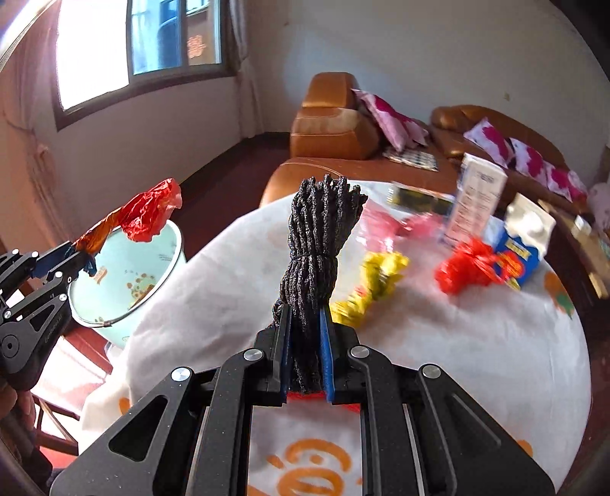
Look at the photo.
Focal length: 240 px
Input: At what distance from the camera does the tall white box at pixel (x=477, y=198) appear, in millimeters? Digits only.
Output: 232
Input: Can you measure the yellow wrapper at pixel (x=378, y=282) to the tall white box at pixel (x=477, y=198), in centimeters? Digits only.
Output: 17.7
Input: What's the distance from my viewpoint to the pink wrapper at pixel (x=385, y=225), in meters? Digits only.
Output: 0.279
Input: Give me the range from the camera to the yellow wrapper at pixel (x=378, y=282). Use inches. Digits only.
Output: 8.5
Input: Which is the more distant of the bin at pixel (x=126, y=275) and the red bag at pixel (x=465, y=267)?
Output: bin
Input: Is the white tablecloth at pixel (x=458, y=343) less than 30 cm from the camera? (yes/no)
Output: yes
